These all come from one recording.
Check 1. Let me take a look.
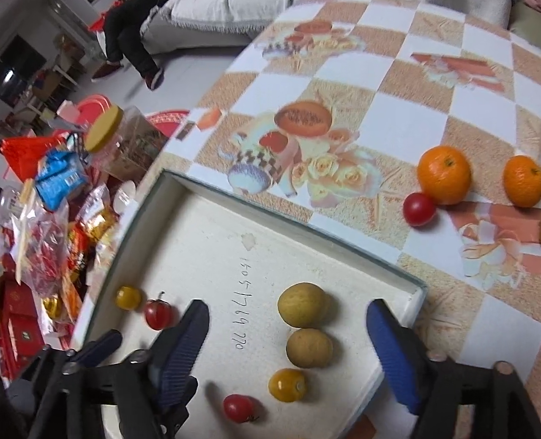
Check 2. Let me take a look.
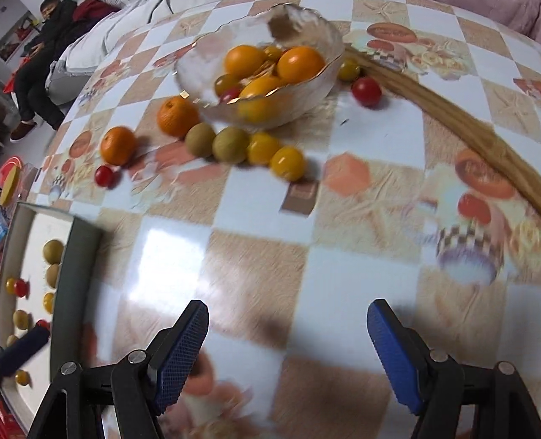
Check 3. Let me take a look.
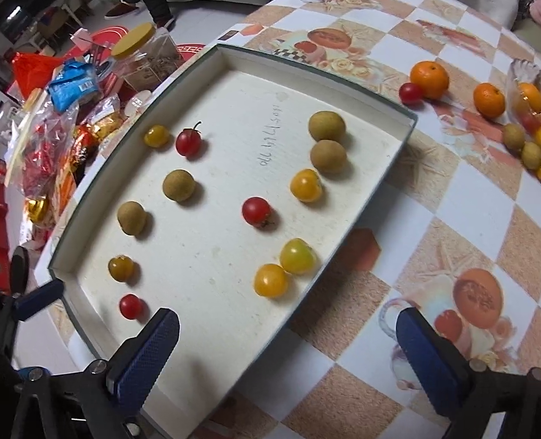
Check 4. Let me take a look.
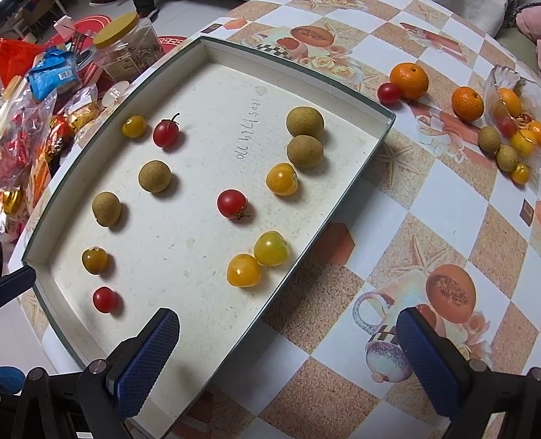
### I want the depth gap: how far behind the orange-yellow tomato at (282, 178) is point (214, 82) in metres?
0.060 m

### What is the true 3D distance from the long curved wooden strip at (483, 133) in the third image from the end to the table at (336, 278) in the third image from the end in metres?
0.151 m

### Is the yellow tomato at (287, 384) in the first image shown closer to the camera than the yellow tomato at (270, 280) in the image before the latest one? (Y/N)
Y

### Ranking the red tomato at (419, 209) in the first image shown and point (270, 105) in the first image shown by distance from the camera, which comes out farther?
point (270, 105) in the first image shown

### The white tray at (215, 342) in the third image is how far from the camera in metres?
0.168 m

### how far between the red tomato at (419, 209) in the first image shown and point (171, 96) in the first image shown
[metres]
1.596 m

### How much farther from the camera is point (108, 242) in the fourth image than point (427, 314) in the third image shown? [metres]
0.045 m

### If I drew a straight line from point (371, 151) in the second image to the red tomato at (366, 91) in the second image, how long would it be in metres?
0.047 m

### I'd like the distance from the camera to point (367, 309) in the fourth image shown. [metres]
0.162 m

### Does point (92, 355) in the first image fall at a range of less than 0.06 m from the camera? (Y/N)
N

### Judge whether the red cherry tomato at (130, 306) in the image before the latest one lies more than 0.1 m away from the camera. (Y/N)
Y

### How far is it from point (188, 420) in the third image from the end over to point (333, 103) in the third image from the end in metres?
0.251 m

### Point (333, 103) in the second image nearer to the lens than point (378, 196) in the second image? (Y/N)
N

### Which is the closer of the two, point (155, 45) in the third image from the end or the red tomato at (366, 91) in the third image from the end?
the red tomato at (366, 91) in the third image from the end

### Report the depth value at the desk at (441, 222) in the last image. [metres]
0.173 m

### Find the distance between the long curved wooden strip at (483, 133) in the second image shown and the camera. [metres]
0.132 m

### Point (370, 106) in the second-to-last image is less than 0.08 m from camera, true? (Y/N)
N

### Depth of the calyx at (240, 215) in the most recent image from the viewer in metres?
0.175 m

